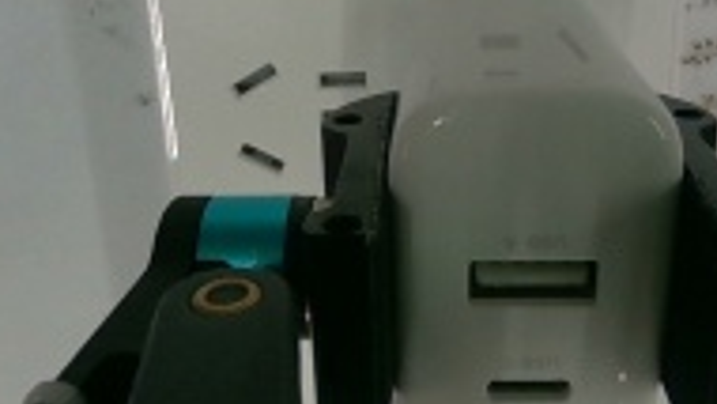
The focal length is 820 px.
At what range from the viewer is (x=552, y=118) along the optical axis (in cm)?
8.1

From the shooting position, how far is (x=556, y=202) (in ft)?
0.28

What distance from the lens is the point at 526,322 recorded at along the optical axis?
9.0 cm

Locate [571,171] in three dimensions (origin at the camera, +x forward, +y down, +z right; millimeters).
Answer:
(83, -3, 22)

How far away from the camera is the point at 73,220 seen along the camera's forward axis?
17.9 cm

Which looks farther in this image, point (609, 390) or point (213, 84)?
point (213, 84)

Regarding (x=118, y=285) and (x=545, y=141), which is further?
(x=118, y=285)

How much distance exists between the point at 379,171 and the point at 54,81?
100mm

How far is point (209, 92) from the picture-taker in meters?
0.14

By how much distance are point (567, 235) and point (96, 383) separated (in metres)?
0.05

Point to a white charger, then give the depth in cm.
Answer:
[533, 285], 8.9 cm

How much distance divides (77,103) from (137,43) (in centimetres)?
1.8

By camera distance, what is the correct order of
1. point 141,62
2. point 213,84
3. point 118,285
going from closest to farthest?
point 213,84
point 141,62
point 118,285

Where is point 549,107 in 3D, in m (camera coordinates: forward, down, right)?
(0.080, -0.009, 0.019)

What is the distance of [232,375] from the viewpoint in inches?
2.51

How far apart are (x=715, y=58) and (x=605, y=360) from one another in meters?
0.09

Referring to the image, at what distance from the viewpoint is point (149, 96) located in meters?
0.17

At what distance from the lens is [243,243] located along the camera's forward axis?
88 mm
